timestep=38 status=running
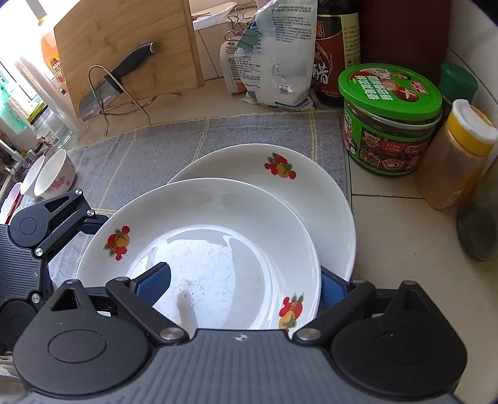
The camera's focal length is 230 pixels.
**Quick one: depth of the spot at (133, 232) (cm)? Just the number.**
16.8

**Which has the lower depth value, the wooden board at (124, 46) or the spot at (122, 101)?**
wooden board at (124, 46)

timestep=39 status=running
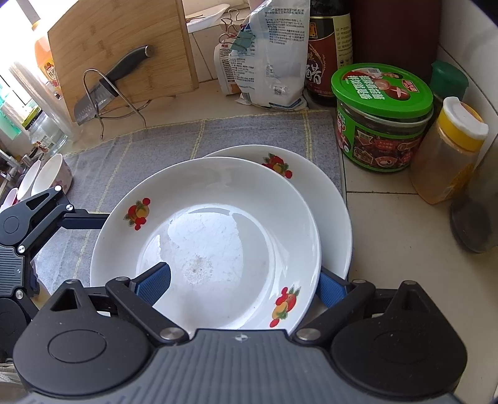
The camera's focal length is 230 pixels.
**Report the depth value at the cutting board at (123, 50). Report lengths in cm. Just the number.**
25.8

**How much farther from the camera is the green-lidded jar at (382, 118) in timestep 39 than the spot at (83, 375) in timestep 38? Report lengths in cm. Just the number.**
11.5

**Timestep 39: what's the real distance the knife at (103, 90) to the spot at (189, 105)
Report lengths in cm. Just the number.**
16.4

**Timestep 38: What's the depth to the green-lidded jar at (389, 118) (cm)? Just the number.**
14.1

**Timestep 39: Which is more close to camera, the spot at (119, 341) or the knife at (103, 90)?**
spot at (119, 341)

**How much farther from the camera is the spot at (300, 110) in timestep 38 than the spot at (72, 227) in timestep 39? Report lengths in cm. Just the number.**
9.7

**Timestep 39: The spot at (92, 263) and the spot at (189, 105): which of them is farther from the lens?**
spot at (189, 105)

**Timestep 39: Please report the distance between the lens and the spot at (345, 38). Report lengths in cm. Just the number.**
17.7

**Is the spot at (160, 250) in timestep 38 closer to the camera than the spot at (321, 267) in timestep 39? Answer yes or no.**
no

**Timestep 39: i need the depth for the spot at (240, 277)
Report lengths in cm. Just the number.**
14.8

